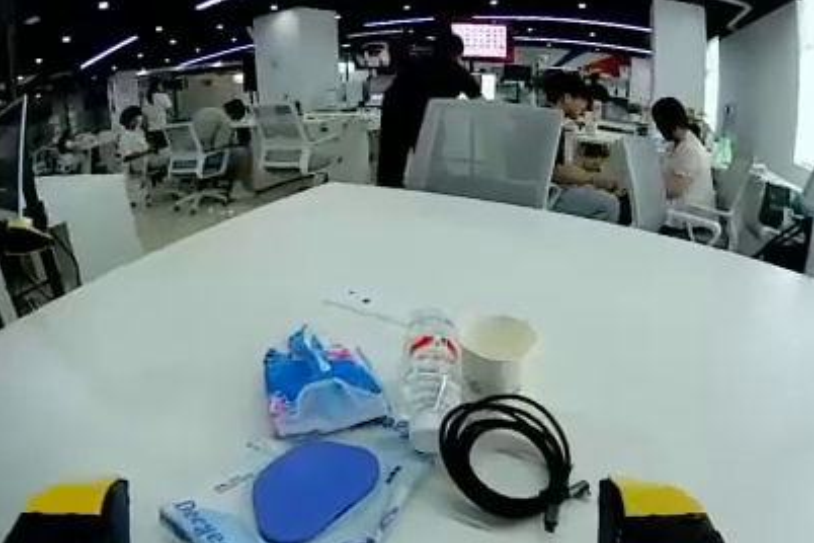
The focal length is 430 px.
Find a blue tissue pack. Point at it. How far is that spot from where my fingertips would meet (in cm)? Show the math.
Where the fingertips would meet: at (384, 469), depth ≈ 12.8 cm
Blue tissue pack: at (320, 381), depth ≈ 36.2 cm
Ahead = object depth − fingertip depth = 36.2 − 12.8 = 23.4 cm
Right of the fingertips ≈ -3.6 cm
Down from the fingertips ≈ 2.0 cm
Straight-line distance = √(ahead² + right² + down²) = √(23.4² + (-3.6)² + 2.0²) = 23.8 cm
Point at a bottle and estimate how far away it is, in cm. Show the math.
Pixel: (432, 375)
Opposite edges: (403, 381), (458, 381)
Size in the image = 458 − 403 = 55 px
True size ≈ 5.2 cm
Depth = focal length × true size ÷ size in the image = 430 × 5.2 ÷ 55 = 40.7 cm
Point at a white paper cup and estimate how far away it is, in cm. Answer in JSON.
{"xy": [501, 345], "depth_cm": 40.3}
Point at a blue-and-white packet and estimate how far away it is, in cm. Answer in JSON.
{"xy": [211, 517], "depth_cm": 29.1}
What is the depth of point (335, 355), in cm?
42.1
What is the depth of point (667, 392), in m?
0.378
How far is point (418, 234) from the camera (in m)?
0.847
